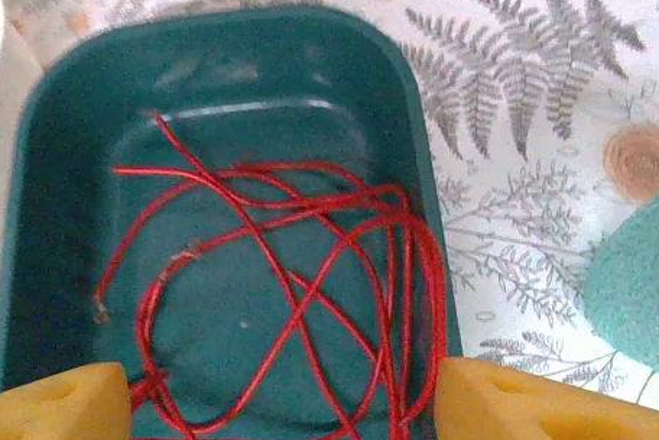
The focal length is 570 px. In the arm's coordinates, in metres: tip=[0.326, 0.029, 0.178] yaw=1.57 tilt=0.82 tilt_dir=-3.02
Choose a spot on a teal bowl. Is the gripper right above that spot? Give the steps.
Teal bowl: at (286, 81)
Where the gripper would land: (328, 391)
Gap right in the picture ≈ -0.012 m
Gap up in the picture ≈ 0.141 m
Picture right, in the arm's axes = (cos(yaw), sin(yaw)) = (cos(1.57), sin(1.57)) = (0.001, 1.000)
Picture up, in the arm's axes = (-sin(yaw), cos(yaw)) = (-1.000, 0.001)
Move = gap right * picture right + gap up * picture up = -0.012 * (0.001, 1.000) + 0.141 * (-1.000, 0.001) = (-0.141, -0.012) m
New position = tip + move = (0.326, 0.029) + (-0.141, -0.012) = (0.185, 0.017) m
Distance to move = sqrt((-0.141)^2 + (-0.012)^2) = 0.142 m
Lined up (within 0.02 m)? 0.142 >= 0.02, so no
